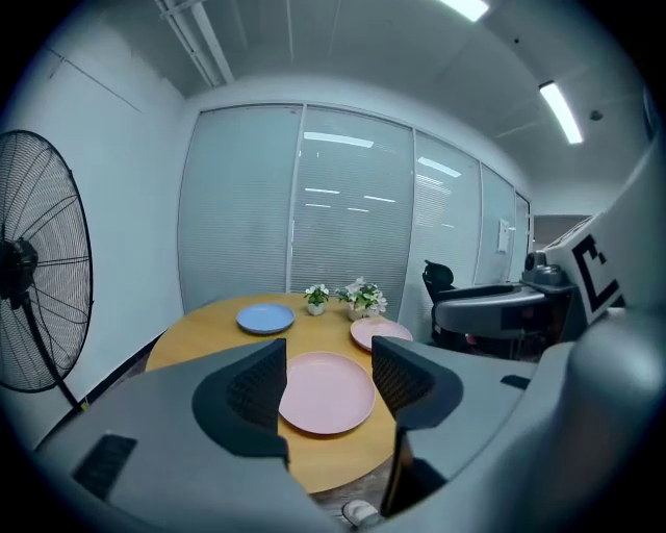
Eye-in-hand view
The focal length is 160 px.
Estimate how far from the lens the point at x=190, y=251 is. About 44.2 in.
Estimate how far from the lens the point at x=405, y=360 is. About 2.4 in.
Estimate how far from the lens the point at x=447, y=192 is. About 54.0 in.
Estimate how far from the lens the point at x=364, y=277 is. About 54.2 in.
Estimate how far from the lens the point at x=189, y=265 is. About 44.8 in.
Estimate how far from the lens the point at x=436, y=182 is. About 52.7 in.
